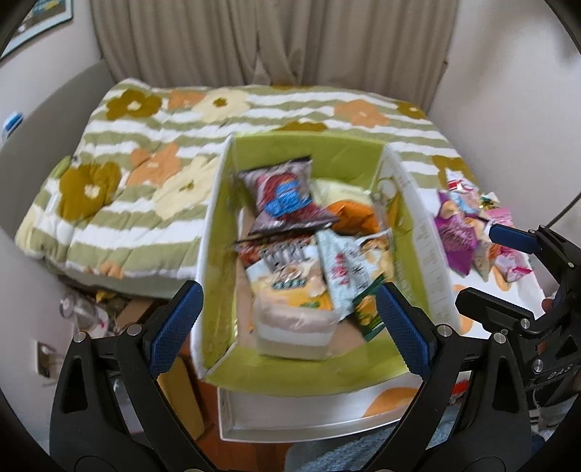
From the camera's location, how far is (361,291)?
0.789 ft

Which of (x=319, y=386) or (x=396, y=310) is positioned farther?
(x=319, y=386)

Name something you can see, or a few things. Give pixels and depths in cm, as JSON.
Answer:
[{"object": "orange bag", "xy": [354, 214], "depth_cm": 31.0}, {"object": "flowery green-and-white blanket", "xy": [120, 170], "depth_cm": 60.9}, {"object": "green box", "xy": [326, 153], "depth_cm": 33.6}, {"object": "purple bag", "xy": [459, 240], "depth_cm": 29.9}, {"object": "small green packet", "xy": [368, 308], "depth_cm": 23.9}]

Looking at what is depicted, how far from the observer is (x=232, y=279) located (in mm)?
278

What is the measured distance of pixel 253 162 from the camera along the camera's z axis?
32.5cm

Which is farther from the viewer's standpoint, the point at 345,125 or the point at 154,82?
the point at 154,82

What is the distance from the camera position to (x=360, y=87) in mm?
1220

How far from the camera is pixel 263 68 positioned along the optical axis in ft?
3.481

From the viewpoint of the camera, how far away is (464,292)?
95 millimetres

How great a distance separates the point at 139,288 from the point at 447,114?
69.80 inches

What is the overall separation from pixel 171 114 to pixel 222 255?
3.148 feet

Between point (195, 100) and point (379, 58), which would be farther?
point (379, 58)

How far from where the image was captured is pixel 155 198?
612 millimetres

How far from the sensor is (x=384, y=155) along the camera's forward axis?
13.00 inches

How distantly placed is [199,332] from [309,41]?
1390mm

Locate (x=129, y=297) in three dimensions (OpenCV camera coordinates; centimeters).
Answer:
(-67.8, 31.7, 72.8)

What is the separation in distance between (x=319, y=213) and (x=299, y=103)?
35.47 inches

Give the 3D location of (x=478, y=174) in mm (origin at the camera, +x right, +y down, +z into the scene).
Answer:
(1010, -259, 869)
